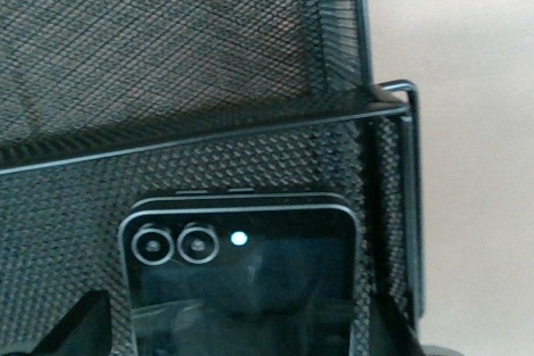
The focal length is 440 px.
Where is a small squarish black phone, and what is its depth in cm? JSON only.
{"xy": [239, 307], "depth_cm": 13.6}
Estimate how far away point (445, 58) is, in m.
0.266
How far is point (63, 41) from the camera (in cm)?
24.3
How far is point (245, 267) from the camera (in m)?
0.132
